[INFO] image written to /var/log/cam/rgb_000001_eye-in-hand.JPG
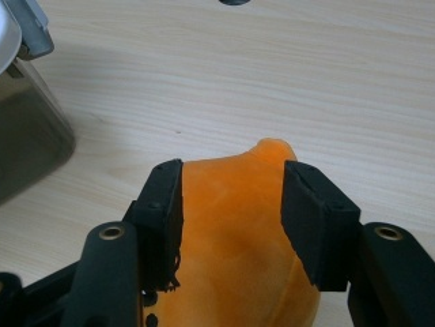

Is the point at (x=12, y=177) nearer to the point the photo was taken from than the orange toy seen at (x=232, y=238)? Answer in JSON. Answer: {"estimate": false}
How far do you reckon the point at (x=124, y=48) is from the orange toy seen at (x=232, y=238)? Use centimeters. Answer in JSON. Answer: {"estimate_cm": 29.9}
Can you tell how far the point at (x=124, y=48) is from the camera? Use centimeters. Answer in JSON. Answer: {"estimate_cm": 34.8}
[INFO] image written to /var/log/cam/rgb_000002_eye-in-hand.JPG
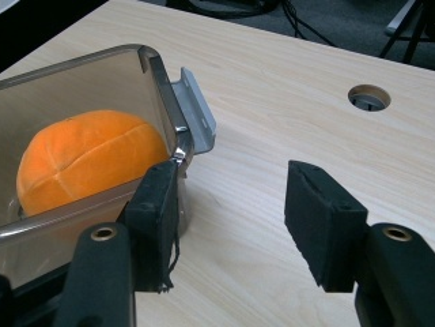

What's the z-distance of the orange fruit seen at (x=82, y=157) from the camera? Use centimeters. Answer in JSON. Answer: {"estimate_cm": 19.4}
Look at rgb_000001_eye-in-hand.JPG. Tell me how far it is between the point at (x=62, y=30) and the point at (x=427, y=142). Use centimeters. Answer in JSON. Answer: {"estimate_cm": 42.9}
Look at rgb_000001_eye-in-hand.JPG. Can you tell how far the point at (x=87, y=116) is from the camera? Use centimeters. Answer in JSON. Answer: {"estimate_cm": 30.6}
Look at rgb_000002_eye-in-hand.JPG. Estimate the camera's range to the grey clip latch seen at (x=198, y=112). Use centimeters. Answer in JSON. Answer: {"estimate_cm": 23.8}
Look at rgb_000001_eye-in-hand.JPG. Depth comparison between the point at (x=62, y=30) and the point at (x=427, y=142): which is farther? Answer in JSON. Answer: {"estimate": "point at (x=62, y=30)"}
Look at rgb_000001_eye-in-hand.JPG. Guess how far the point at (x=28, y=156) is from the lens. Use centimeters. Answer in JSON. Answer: {"estimate_cm": 24.8}
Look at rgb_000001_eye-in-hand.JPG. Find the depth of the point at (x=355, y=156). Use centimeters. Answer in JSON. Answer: {"estimate_cm": 26.8}
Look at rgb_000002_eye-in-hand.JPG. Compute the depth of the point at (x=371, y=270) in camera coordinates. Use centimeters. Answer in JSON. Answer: {"estimate_cm": 6.8}
